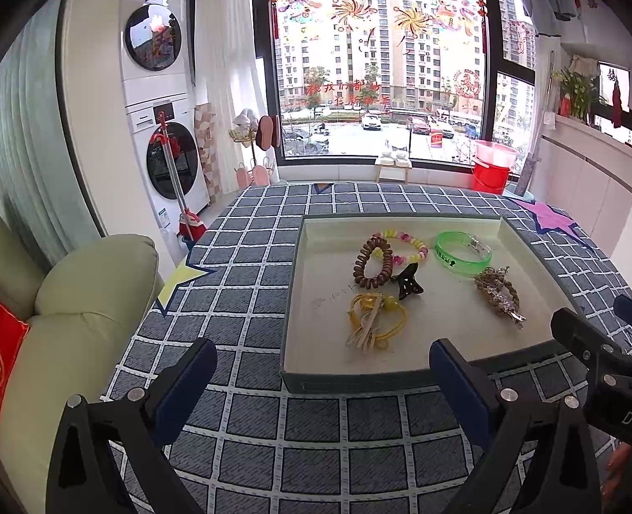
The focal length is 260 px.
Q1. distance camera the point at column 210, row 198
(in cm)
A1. approximately 180.2cm

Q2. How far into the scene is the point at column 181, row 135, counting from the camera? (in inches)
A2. approximately 53.5in

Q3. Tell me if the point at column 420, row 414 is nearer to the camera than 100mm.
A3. no

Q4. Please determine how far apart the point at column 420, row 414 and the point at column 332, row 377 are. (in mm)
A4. approximately 74mm

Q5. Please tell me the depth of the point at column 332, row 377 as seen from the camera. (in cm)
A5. approximately 14.5cm

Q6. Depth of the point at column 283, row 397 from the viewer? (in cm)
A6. approximately 16.6cm

